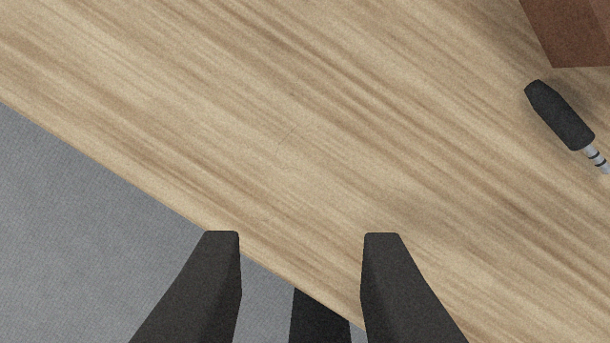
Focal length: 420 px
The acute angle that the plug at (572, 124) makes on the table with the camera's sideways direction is 45°.
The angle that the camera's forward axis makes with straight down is 13°.
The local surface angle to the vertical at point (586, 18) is 0°.
